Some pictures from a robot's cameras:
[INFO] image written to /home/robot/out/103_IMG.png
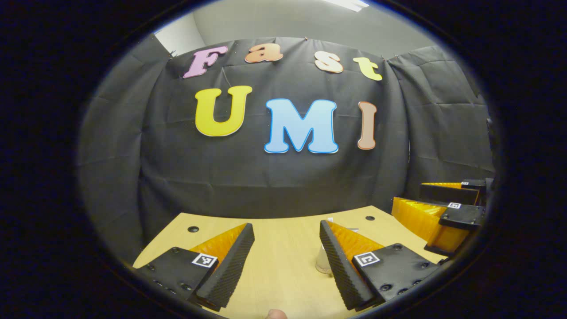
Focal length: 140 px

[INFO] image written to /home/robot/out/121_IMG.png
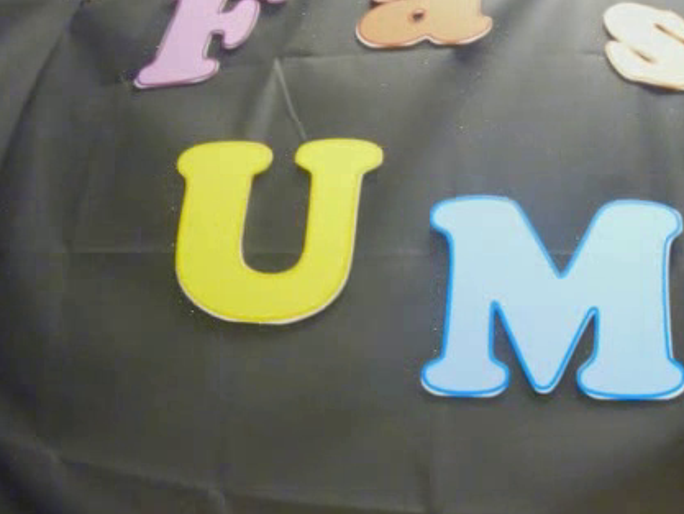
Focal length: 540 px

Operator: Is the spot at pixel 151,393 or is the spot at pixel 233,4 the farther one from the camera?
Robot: the spot at pixel 233,4
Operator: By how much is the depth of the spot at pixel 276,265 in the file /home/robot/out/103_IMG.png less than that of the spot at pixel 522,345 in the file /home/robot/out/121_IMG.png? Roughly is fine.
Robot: 19 centimetres
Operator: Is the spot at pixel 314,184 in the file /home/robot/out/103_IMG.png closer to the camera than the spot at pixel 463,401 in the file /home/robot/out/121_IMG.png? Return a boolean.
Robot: false
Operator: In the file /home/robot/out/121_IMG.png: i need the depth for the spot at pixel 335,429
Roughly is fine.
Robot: 58 centimetres
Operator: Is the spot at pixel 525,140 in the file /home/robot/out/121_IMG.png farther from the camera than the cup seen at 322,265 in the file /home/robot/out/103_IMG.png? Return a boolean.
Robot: true
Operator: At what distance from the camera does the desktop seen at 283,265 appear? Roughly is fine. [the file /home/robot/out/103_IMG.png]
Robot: 36 centimetres
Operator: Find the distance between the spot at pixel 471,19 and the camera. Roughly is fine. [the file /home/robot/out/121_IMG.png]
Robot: 69 centimetres
